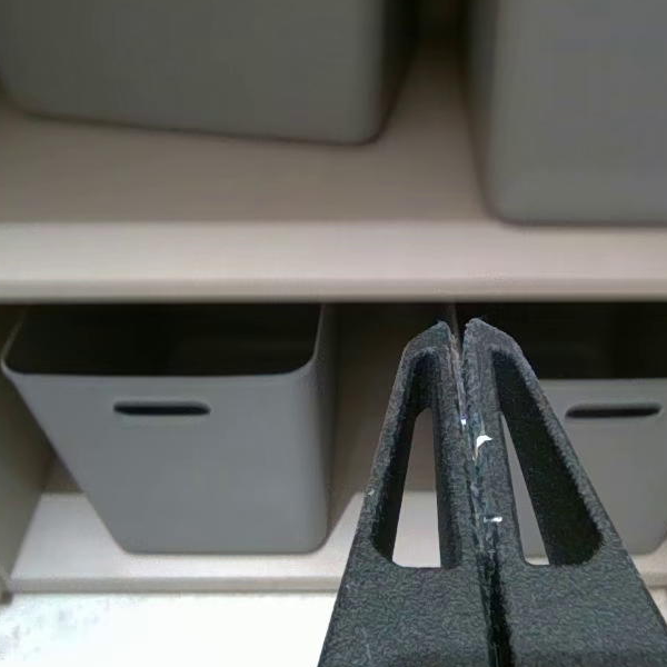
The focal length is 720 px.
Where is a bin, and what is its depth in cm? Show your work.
Location: (177, 391)
Endpoints: (42, 428), (330, 428)
Apparent span = 330 - 42 = 288 px
Actual span ~ 24.5 cm
Distance from the camera = focal length * actual span / apparent span = 720 * 24.5 / 288 = 61.2 cm
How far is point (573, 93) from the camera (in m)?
0.446
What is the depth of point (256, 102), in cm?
57.5
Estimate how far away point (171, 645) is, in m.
0.757
